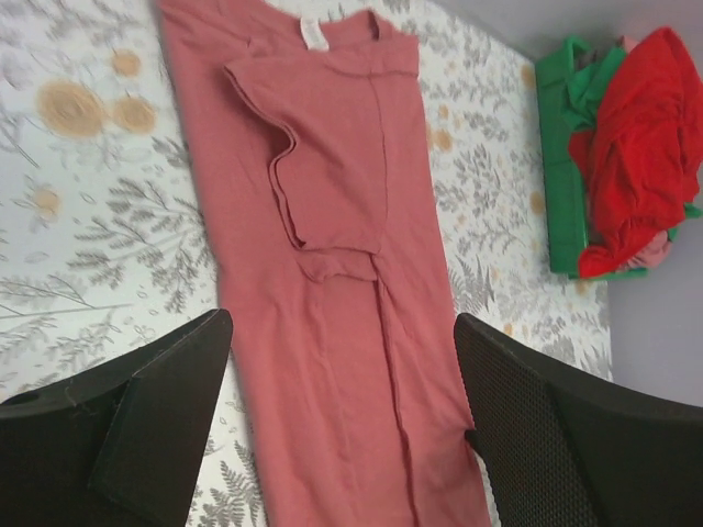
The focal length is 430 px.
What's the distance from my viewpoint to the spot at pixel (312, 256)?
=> It's 15.9 in away.
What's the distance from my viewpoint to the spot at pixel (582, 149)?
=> It's 24.1 in away.
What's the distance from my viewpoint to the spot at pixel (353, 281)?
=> It's 17.0 in away.
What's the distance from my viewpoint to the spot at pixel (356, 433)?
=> It's 16.7 in away.
